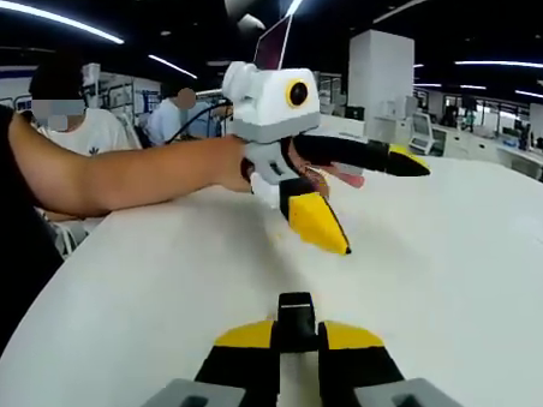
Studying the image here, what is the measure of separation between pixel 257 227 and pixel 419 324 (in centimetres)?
19.9

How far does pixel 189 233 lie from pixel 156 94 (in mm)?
6527

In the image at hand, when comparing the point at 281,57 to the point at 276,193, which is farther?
the point at 281,57

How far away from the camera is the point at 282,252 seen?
0.788ft

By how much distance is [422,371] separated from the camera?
0.348 ft

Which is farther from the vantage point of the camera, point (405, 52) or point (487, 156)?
point (405, 52)

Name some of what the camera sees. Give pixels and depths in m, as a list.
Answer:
- white table (494, 287): 0.153 m
- black plastic buckle (298, 318): 0.122 m

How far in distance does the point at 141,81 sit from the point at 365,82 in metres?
5.063

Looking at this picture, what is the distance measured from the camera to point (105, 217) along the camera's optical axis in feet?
1.083

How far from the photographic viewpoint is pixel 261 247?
0.251 metres

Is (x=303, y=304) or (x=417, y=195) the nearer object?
(x=303, y=304)

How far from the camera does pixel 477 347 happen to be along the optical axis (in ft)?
0.356

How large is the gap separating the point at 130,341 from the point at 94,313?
5.0 cm

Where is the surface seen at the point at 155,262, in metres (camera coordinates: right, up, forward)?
(-0.115, -0.056, 0.228)

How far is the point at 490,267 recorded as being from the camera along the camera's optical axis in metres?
0.179

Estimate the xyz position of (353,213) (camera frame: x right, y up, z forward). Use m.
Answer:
(0.106, -0.012, 0.317)

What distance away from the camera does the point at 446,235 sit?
0.805ft

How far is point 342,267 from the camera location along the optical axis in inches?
8.49
